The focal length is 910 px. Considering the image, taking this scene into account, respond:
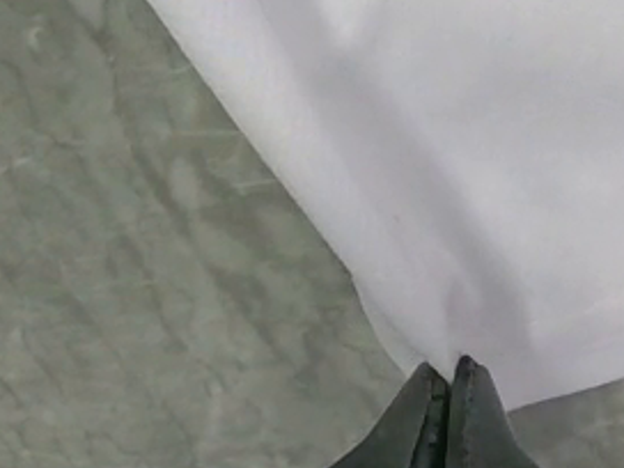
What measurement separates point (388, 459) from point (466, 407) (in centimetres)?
2.1

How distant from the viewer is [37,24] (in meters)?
0.170

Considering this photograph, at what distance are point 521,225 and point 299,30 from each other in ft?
0.177

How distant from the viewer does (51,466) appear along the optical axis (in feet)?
0.655

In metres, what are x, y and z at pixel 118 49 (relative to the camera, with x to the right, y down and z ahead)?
(-0.033, -0.032, 0.169)

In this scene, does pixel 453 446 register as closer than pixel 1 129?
Yes

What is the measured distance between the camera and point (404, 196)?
0.170 m

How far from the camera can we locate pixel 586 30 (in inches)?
6.13

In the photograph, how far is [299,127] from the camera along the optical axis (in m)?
0.169

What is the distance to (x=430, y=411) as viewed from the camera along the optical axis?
116 mm

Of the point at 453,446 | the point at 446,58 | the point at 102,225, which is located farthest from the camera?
the point at 102,225

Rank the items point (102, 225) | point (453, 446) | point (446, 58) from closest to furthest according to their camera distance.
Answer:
1. point (453, 446)
2. point (446, 58)
3. point (102, 225)

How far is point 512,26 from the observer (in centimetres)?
15.6

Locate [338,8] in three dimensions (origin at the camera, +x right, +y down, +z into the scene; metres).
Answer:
(0.005, -0.039, 0.160)

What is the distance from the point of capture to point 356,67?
0.533 ft

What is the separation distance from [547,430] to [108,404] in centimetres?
9.0

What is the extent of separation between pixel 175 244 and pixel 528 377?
0.074 metres

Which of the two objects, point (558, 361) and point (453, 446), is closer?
point (453, 446)

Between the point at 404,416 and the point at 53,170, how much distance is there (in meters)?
0.093

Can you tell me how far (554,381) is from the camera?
7.05 inches

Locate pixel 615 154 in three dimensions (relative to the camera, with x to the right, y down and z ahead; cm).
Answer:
(5.6, -1.5, 16.2)

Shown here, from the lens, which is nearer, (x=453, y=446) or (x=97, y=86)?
(x=453, y=446)

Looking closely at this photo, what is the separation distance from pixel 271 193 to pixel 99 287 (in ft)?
0.129
